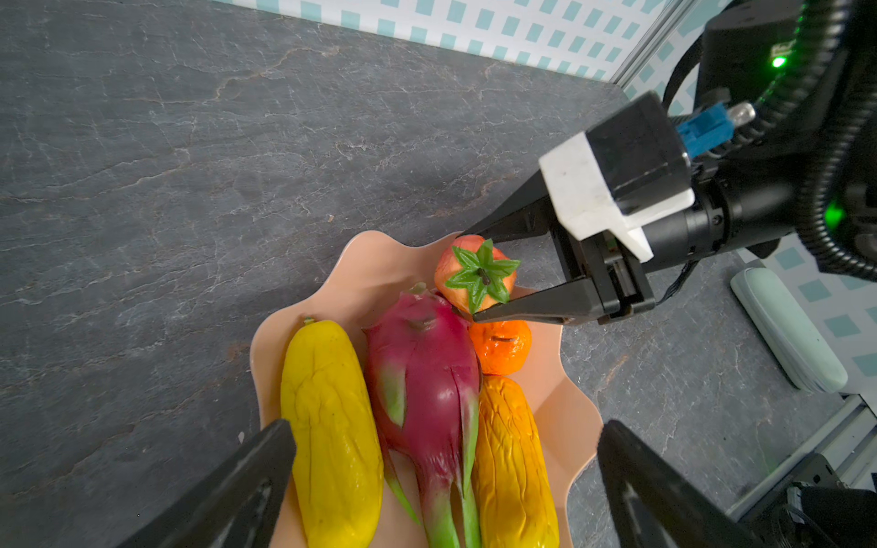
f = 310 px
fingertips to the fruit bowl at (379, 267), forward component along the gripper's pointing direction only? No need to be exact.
approx. 17 cm
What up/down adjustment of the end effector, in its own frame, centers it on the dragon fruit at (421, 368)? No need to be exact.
down 5 cm
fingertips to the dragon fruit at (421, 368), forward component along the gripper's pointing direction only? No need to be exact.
approx. 8 cm
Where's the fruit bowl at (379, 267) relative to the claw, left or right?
left
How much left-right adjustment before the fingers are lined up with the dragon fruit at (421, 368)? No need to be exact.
left 1 cm
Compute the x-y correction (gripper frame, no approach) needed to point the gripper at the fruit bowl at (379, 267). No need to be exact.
left 5 cm and down 3 cm
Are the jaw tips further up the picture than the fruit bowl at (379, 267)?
no
